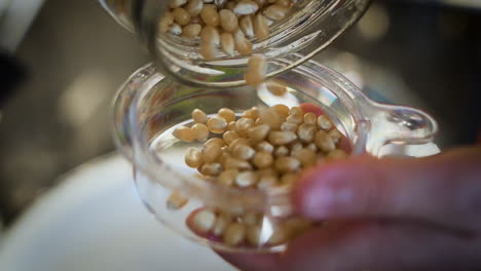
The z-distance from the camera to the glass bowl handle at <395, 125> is 25 cm.
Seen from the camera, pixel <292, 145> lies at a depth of 25 cm.
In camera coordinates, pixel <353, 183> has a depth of 20 cm.
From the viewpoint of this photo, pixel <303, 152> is 24 cm away.
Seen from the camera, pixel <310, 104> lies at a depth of 27 cm.
